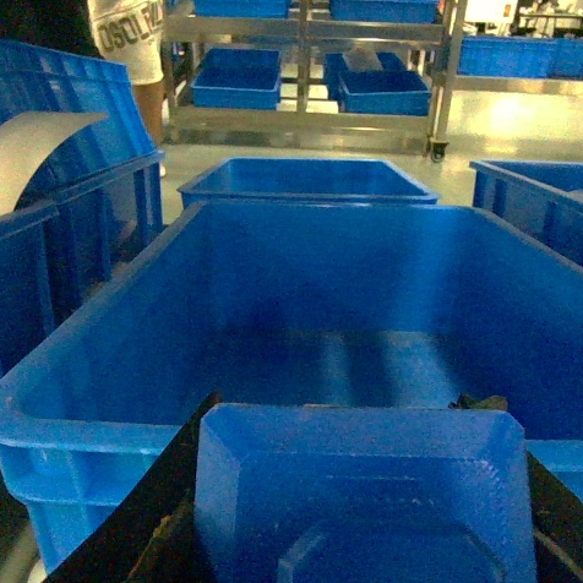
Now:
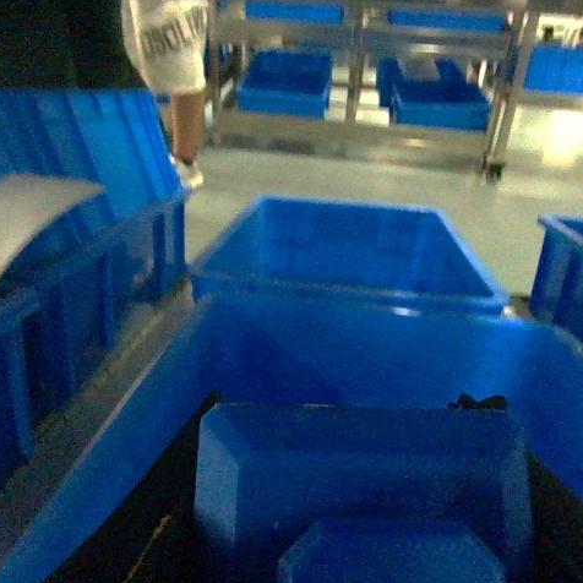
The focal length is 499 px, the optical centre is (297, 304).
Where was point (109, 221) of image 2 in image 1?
[102, 165]
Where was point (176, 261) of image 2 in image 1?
[155, 223]
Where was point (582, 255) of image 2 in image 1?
[504, 181]
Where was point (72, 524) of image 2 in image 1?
[137, 284]
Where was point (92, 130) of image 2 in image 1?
[80, 88]
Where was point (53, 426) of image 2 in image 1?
hidden
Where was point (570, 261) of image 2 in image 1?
[496, 187]
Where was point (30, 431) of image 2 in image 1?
[52, 323]
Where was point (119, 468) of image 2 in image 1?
[158, 273]
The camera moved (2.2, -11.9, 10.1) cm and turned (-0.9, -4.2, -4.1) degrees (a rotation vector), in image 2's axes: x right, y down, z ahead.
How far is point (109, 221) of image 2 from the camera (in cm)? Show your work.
In image 1: (102, 165)
Lens distortion: small
Without the rotation = (102, 165) rotated by (0.9, 4.2, 4.1) degrees = (153, 148)
Disparity in y = 148 - 221 = -73 px
Pixels from centre = 148 - 304 = -156 px
Depth = (focal length × move down - pixels from centre × move ahead) / disparity = (499 × (-11.9) - (-156) × 10.1) / (-73) = (-5938.1 - (-1575.6)) / (-73) = -4362.5 / (-73) = 59.8 cm
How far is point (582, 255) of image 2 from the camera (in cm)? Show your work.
In image 1: (504, 181)
Lens distortion: small
Without the rotation = (504, 181) rotated by (0.9, 4.2, 4.1) degrees = (558, 185)
Disparity in y = 185 - 255 = -70 px
Pixels from centre = 185 - 304 = -119 px
Depth = (focal length × move down - pixels from centre × move ahead) / disparity = (499 × (-11.9) - (-119) × 10.1) / (-70) = (-5938.1 - (-1201.9)) / (-70) = -4736.2 / (-70) = 67.7 cm
